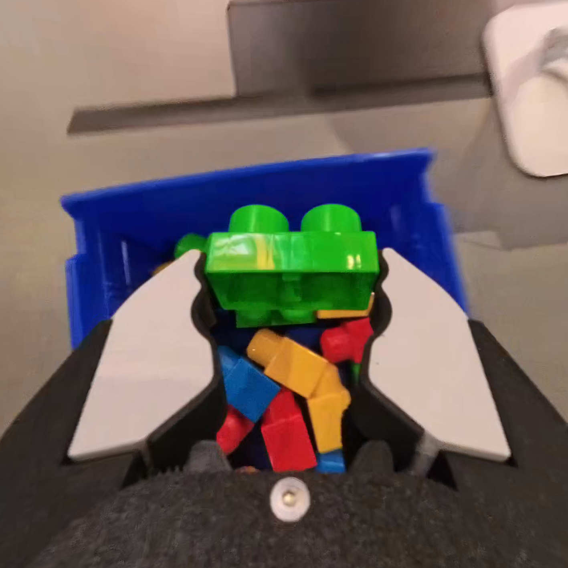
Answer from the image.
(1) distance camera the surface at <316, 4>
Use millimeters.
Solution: 298 mm
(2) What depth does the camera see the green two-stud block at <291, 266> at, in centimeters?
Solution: 11.5 cm
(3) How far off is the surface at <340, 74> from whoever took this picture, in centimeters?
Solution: 29.4 cm
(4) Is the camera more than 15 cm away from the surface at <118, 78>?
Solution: yes
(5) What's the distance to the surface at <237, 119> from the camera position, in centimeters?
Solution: 29.0 cm
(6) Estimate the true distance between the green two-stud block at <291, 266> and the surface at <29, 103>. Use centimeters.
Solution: 32.2 cm
